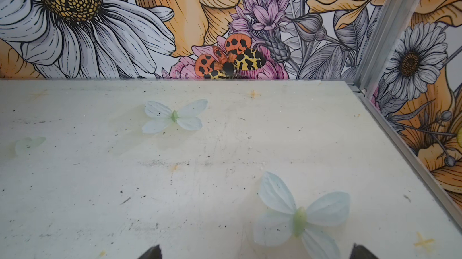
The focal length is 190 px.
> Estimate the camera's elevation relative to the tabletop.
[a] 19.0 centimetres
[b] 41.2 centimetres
a
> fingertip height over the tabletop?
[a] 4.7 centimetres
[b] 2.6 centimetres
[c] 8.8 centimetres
c
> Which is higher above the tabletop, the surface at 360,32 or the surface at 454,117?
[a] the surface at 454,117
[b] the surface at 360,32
b
